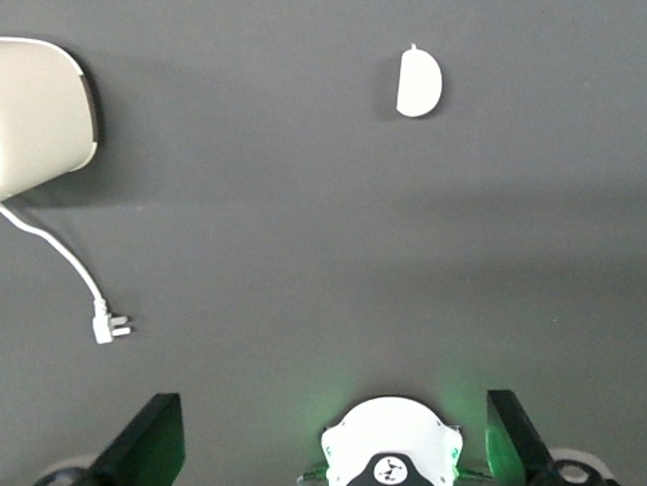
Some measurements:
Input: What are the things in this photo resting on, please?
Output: A plain grey surface
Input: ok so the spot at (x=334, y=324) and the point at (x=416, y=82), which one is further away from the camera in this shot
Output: the spot at (x=334, y=324)
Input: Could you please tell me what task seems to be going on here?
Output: Possibly approaching objects to pick up
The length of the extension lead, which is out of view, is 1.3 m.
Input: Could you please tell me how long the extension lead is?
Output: The extension lead is 1.3 m long.
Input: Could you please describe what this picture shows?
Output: A gripper with two dark fingers and a white body faces a grey surface holding a white appliance with a cord and plug, partly out of view, and a small white half-round object.
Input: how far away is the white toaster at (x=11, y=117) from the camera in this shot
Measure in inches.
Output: 17.7 inches
